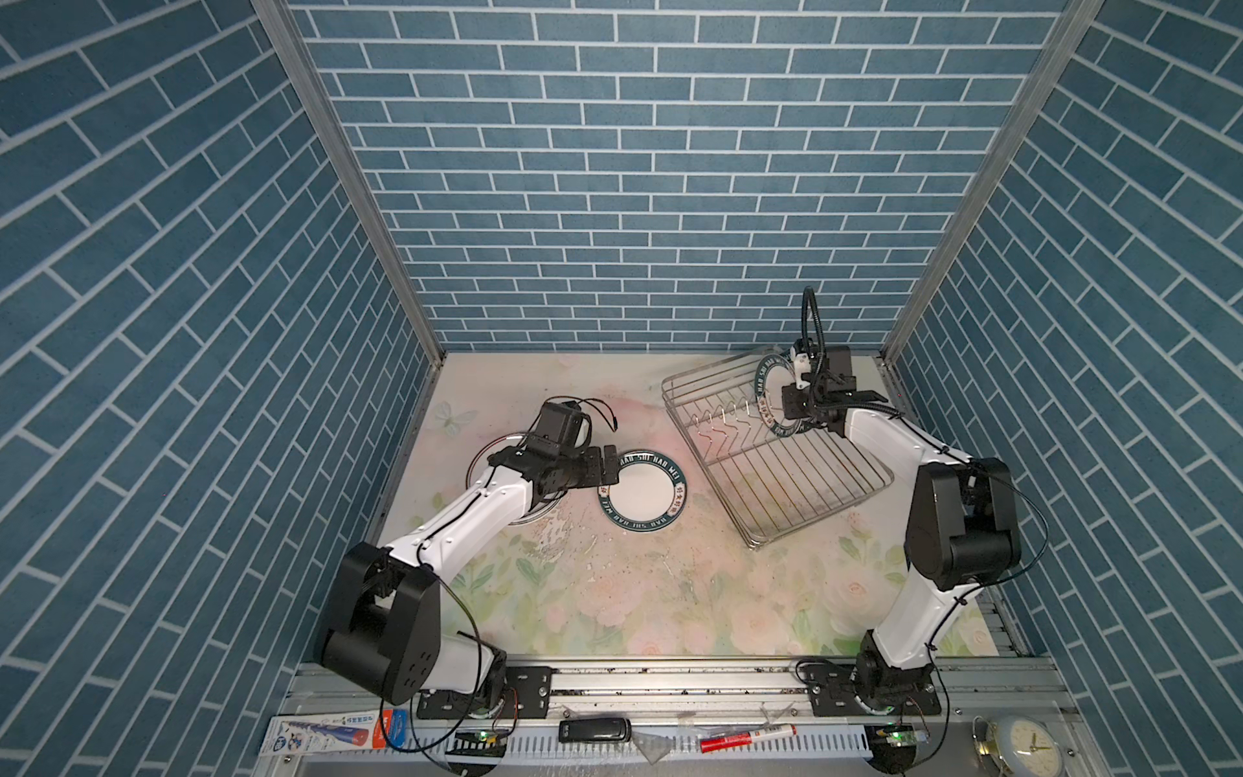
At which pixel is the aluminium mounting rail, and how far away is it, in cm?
(977, 691), 76.8 cm
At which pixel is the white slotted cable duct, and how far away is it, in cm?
(836, 741), 71.9 cm
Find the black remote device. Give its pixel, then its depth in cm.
(588, 728), 73.8 cm
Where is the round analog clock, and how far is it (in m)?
(1027, 741), 0.680 m
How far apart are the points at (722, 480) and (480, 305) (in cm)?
70.7
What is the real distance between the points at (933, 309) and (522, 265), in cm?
94.9
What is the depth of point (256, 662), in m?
0.686
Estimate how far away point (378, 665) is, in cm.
42.3
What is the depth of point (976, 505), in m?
0.546
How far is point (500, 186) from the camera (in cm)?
92.6
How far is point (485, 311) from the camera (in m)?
1.171
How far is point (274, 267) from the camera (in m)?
0.724
